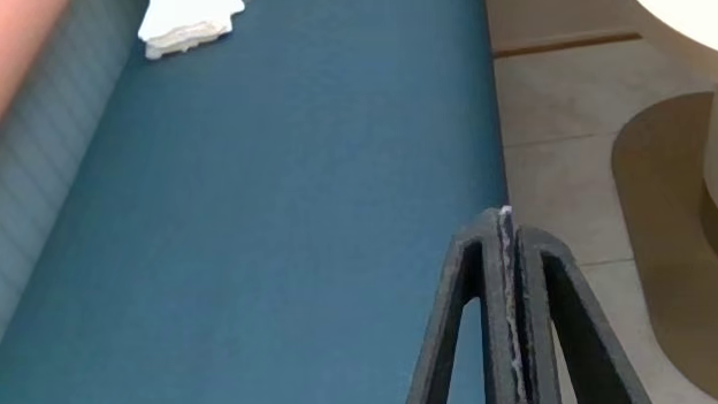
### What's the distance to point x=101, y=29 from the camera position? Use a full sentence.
The range from the camera to point x=101, y=29 is 1027 mm.

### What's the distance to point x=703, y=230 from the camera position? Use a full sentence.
The range from the camera to point x=703, y=230 is 1188 mm.

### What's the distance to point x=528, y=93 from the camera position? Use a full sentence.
The range from the camera to point x=528, y=93 is 1562 mm.

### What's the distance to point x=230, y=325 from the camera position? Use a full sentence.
The range from the camera to point x=230, y=325 is 679 mm.

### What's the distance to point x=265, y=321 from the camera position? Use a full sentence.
The range from the camera to point x=265, y=321 is 674 mm.

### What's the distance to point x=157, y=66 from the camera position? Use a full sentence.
The range from the camera to point x=157, y=66 is 1050 mm.

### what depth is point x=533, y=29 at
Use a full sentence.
The camera is separated from point x=533, y=29 by 1637 mm.

